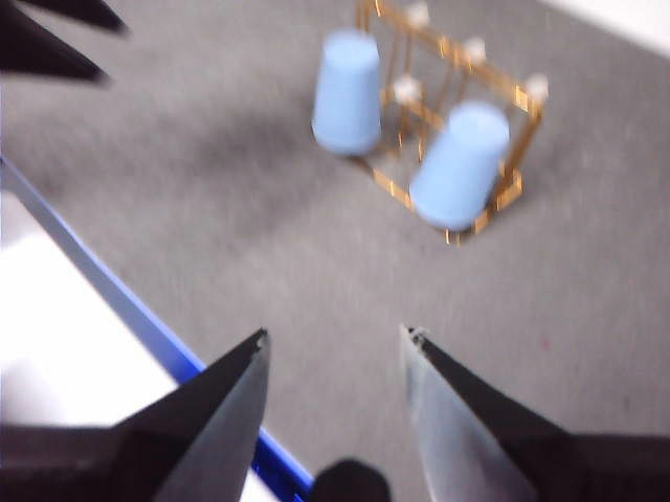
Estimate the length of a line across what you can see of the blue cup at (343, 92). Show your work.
Physical size ≈ 6.6 cm
Opposite edges: (316, 92), (378, 92)
Apparent size = 378 - 316 = 62 px
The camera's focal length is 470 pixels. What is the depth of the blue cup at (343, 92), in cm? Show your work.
Depth = focal length × physical size / apparent size = 470 × 6.6 / 62 = 50.0 cm
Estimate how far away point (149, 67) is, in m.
0.67
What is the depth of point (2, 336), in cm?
47.6
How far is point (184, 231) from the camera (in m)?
0.54
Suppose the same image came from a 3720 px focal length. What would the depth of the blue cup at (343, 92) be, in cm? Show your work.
Depth = focal length × physical size / apparent size = 3720 × 6.6 / 62 = 396.0 cm
